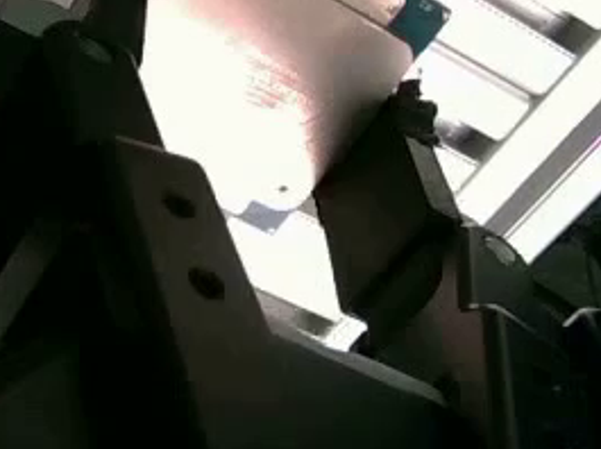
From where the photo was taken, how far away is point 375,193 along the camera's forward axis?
0.469 ft

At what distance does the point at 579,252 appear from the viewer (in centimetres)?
128.4

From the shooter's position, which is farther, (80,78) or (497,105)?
(497,105)

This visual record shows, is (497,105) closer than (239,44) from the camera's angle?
No

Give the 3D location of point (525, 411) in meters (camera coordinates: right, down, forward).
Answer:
(0.021, 0.017, 0.090)

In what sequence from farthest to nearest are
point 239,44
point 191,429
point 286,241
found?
point 286,241, point 239,44, point 191,429

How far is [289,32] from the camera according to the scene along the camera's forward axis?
0.136 meters

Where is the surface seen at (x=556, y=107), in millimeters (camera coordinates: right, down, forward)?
(70, -32, 255)

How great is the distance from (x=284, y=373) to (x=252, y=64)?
7.3 centimetres

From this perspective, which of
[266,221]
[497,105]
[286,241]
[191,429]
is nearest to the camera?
[191,429]

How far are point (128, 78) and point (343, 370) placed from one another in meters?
0.041

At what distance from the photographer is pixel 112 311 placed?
0.076 m

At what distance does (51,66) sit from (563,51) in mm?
177

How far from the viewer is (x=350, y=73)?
0.142m

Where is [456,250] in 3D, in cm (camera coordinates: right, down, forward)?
(2.0, 0.3, 12.3)

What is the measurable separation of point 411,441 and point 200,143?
0.073 meters

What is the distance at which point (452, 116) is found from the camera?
0.254 meters

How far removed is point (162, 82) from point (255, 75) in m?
0.015

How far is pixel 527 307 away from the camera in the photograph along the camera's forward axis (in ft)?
0.380

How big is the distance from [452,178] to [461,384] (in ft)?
0.564

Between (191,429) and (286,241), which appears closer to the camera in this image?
(191,429)

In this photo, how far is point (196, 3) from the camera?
5.17 inches

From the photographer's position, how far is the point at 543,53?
243 mm
